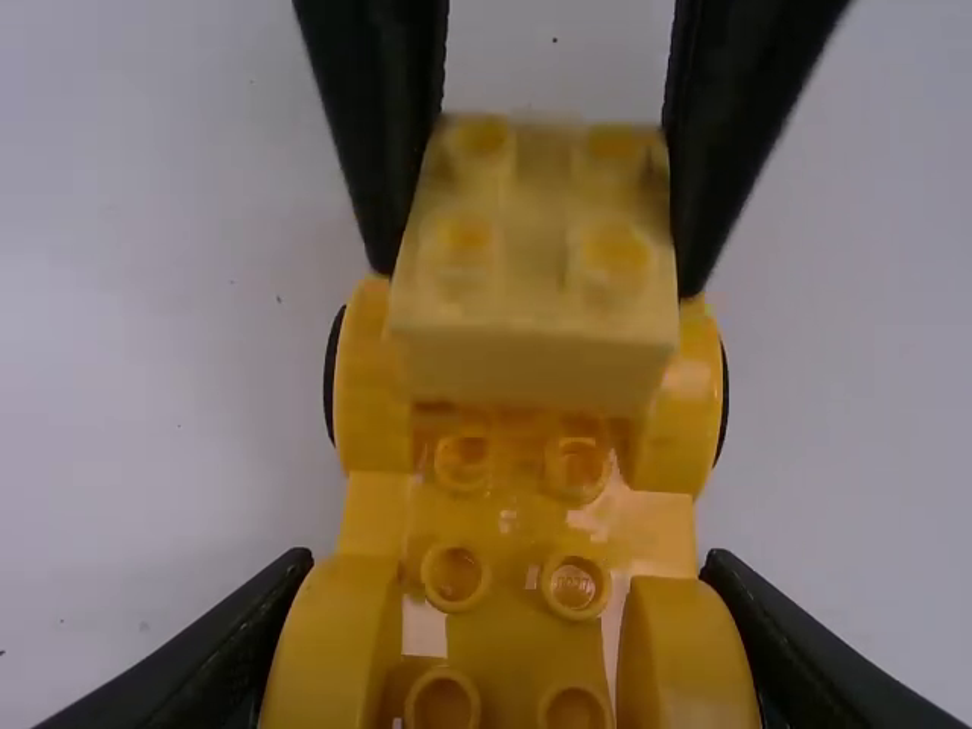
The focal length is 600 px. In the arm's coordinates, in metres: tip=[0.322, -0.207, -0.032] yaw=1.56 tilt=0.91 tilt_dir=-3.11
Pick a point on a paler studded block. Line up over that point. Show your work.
Paler studded block: at (533, 252)
Spot straight below the gripper: (503, 589)
Error right in the picture: about 0.006 m
Error up in the picture: about 0.033 m
Picture right, in the arm's axes = (cos(yaw), sin(yaw)) = (cos(1.56), sin(1.56)) = (0.011, 1.000)
Picture up, in the arm's axes = (-sin(yaw), cos(yaw)) = (-1.000, 0.011)
Move = error right * picture right + error up * picture up = 0.006 * (0.011, 1.000) + 0.033 * (-1.000, 0.011) = (-0.033, 0.006) m
Target = tip + move = (0.322, -0.207) + (-0.033, 0.006) = (0.289, -0.201) m
Distance to move = sqrt((-0.033)^2 + 0.006^2) = 0.034 m
Lined up before moving (within 0.02 m)? 0.034 >= 0.02, so no
